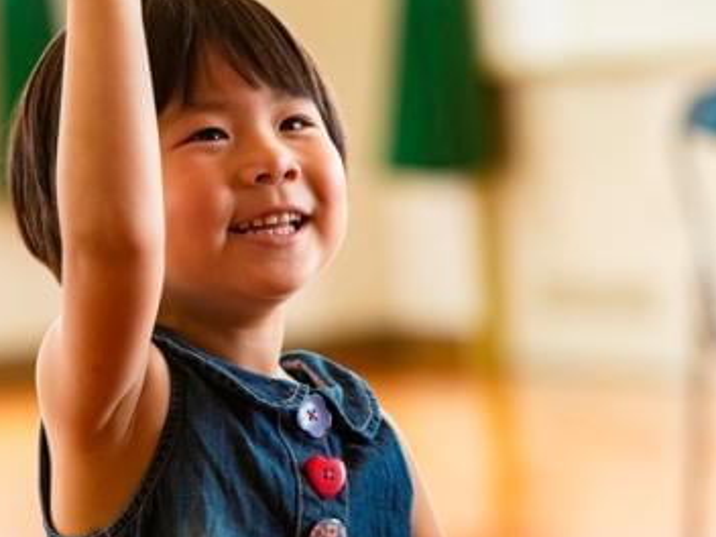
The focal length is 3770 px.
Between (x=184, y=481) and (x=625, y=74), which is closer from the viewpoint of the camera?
(x=184, y=481)

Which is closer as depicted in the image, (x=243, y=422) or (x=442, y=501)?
(x=243, y=422)

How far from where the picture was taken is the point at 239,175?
2340mm

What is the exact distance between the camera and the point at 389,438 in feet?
8.11

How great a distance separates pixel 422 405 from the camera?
9884mm

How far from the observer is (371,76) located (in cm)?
1129

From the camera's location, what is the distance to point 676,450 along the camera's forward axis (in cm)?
860

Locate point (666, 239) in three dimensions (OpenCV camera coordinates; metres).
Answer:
(0.81, -0.08, 9.96)

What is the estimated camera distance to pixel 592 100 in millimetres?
10222

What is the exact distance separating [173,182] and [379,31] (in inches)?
349

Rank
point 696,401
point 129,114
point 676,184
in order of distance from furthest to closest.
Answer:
1. point 676,184
2. point 696,401
3. point 129,114

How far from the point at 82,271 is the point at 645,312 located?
26.4 feet

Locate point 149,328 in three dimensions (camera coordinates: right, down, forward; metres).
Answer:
(-0.12, 0.03, 2.16)

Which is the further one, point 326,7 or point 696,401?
point 326,7

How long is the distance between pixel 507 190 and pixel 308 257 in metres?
8.42

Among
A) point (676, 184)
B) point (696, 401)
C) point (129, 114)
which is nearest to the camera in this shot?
point (129, 114)

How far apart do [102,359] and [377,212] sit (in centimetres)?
938

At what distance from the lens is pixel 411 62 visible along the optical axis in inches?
419

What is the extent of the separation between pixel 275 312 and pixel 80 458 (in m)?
0.21

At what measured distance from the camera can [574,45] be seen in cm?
1024

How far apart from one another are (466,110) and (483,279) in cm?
55

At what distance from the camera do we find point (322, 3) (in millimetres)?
11273

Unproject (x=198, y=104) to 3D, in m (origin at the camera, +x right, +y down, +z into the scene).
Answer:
(-0.10, -0.10, 2.38)
